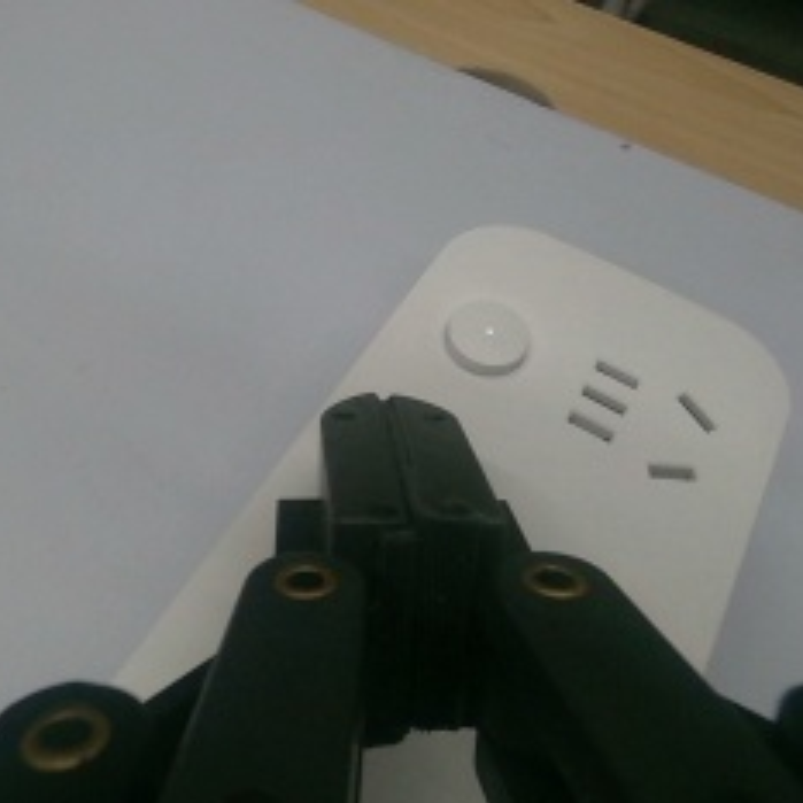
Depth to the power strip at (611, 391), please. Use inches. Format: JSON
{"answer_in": 5}

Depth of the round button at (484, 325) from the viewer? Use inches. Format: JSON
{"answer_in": 5}

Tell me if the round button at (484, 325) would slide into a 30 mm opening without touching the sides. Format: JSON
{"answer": true}

